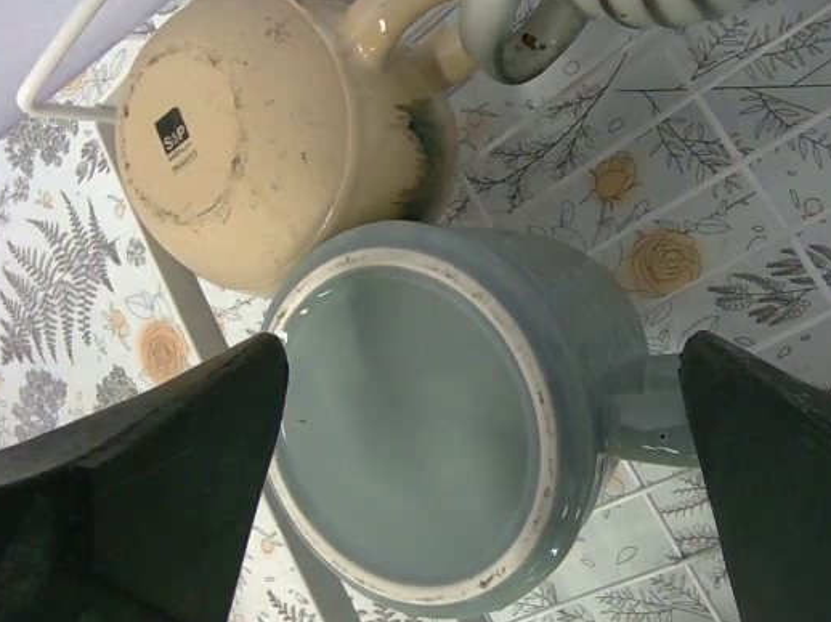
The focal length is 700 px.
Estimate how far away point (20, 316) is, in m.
0.473
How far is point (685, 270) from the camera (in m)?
0.267
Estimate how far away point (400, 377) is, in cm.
17.1
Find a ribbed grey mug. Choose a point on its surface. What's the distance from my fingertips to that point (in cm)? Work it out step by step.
Where the fingertips would meet: pixel (482, 346), depth: about 14.9 cm
Ribbed grey mug: pixel (482, 385), depth: about 16.1 cm
Ahead = object depth - fingertip depth = 16.1 - 14.9 = 1.2 cm
Right of the fingertips: about 0.0 cm
Down from the fingertips: about 1.0 cm
Distance = sqrt(ahead^2 + right^2 + down^2) = sqrt(1.2^2 + 0.0^2 + 1.0^2) = 1.6 cm
